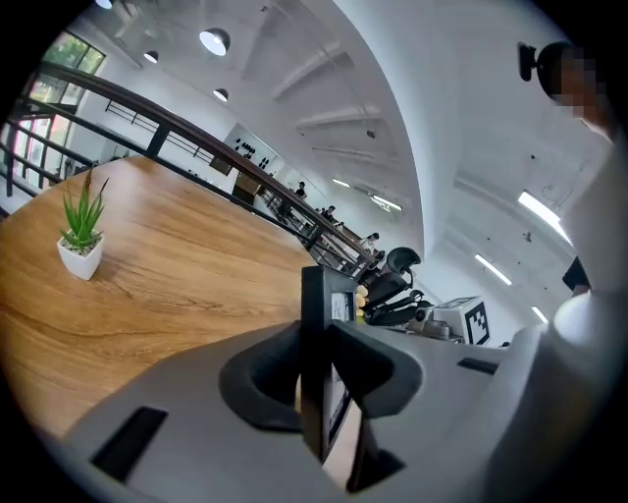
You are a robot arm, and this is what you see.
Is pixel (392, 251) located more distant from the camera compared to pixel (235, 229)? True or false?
True.
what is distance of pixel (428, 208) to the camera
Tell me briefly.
About 217 cm from the camera.
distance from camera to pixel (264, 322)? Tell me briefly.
It's 26 cm away.
